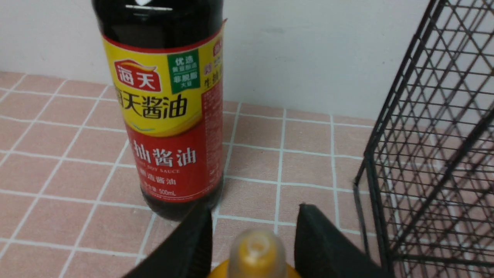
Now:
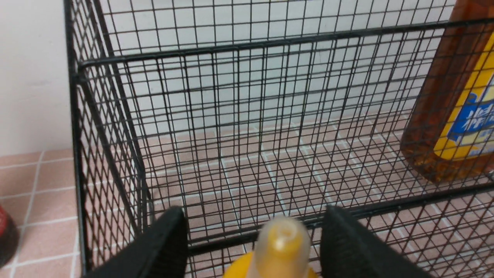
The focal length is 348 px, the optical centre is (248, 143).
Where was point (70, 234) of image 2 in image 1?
[270, 199]
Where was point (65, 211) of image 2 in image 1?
[263, 172]
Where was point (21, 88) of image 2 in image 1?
[251, 33]
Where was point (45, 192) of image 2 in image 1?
[243, 147]
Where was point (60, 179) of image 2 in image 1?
[257, 137]
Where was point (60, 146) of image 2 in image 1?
[257, 102]
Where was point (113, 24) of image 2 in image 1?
out of view
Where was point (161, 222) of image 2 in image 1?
on the gripper
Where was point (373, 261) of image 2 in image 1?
on the gripper
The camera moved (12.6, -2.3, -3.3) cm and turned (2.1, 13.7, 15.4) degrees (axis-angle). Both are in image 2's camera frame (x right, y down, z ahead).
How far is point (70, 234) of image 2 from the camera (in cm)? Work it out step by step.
Same point in image 1: (270, 199)
Lens distortion: small
Corrected for the turn = (270, 199) rotated by (-2.1, -13.7, -15.4) degrees = (203, 216)
Disparity in x = 203 - 70 = 133 px
Pixels from centre = 203 - 248 = -45 px
Depth = (focal length * move right - pixels from centre * move ahead) / disparity = (348 * 12.6 - (-45) * (-3.3)) / 133 = (4384.8 - 148.5) / 133 = 4236.3 / 133 = 31.9 cm
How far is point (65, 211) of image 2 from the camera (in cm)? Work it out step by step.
Same point in image 1: (263, 172)
Lens distortion: small
Corrected for the turn = (263, 172) rotated by (-2.1, -13.7, -15.4) degrees = (189, 192)
Disparity in x = 189 - 65 = 124 px
Pixels from centre = 189 - 248 = -59 px
Depth = (focal length * move right - pixels from centre * move ahead) / disparity = (348 * 12.6 - (-59) * (-3.3)) / 124 = (4384.8 - 194.7) / 124 = 4190.1 / 124 = 33.8 cm
